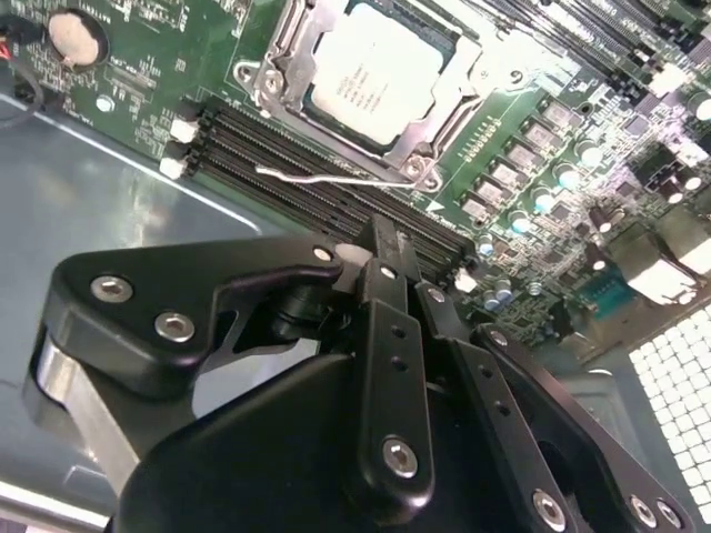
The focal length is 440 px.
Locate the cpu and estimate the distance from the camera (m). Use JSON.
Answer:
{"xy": [372, 78], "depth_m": 0.172}

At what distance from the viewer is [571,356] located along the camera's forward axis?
233 millimetres

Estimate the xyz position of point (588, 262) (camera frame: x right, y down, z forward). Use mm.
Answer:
(115, -1, 215)

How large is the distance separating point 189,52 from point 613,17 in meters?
0.16

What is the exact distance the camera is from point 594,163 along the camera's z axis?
0.596 feet

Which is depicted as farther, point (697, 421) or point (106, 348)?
point (697, 421)

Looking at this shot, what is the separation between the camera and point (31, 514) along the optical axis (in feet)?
0.36

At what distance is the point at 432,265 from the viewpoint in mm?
232

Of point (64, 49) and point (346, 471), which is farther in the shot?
point (64, 49)

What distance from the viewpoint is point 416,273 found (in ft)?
0.44

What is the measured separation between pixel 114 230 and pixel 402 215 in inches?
5.06

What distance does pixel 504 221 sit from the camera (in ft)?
0.70

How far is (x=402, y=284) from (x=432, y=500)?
6.0 centimetres

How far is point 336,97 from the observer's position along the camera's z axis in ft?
0.59

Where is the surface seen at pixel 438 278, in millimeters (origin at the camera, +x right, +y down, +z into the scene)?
(44, 7, 232)

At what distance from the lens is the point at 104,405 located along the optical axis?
0.06m

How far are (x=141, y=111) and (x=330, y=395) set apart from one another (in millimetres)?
182

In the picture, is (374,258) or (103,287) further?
(374,258)
